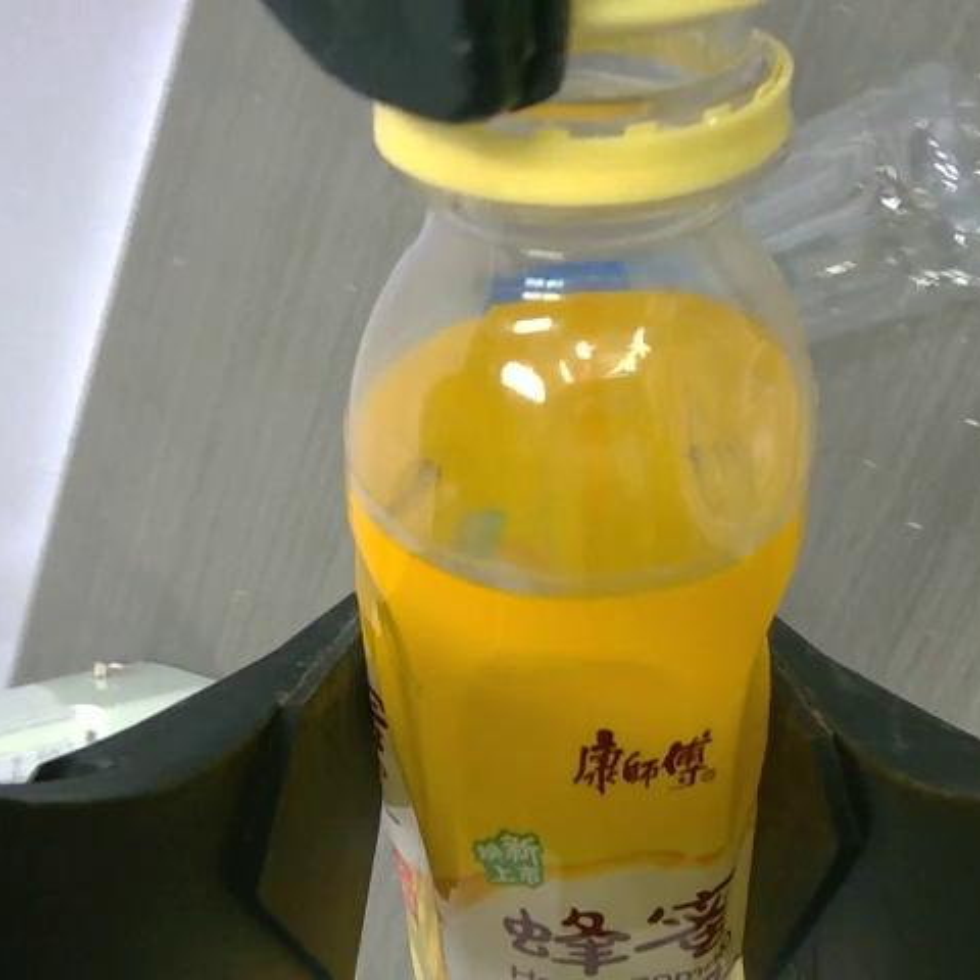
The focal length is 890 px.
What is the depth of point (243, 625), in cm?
47.5
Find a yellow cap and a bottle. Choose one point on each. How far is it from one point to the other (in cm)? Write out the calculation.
Yellow cap: at (544, 168), depth ~ 6.1 cm
Bottle: at (586, 399), depth ~ 6.8 cm
Offset in the image plane ~ 1.5 cm
Depth offset = 6.8 - 6.1 = 0.7 cm
Straight-line distance = sqrt(offset in the image plane**2 + depth offset**2) = sqrt(1.5**2 + 0.7**2) = 1.7 cm
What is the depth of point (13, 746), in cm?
41.1
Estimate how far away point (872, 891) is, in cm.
6.5
